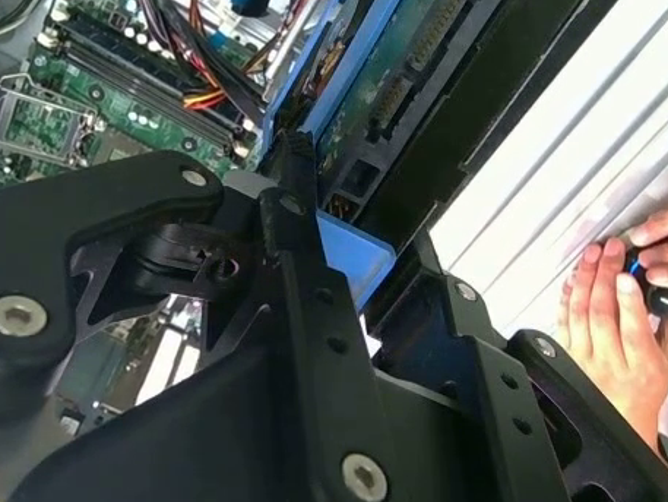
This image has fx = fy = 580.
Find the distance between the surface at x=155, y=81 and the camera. Around 0.386 meters
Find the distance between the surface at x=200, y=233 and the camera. Around 0.107 meters
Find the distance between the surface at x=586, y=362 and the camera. Around 0.486 meters
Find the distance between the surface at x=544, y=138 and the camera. Around 0.441 meters
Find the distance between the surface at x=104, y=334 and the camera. Around 0.468 meters
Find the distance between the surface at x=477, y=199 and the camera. Around 0.467 meters
